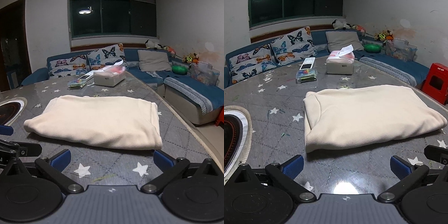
More than 11 cm between the camera and the thick rectangle @ <365, 116>? Answer yes or no.
Answer: yes
Would the spot at <376, 72> be more than 110 cm from the camera in this shot? Answer yes or no.
Answer: no
Is the spot at <265, 110> nearer the camera than the spot at <273, 36>, or is it the reverse?
Answer: spot at <265, 110>
If I drew a straight line from the thick rectangle @ <365, 116> to the spot at <306, 14>, how long would it be (cm)? Digits only.
Answer: 301.8
How far back from the lens is the spot at <282, 146> (cm)? Digits only.
Answer: 21.6
Depth difference? the spot at <306, 14> vs. the spot at <359, 93>. Measure in cm. Digits only.
Answer: 203.4
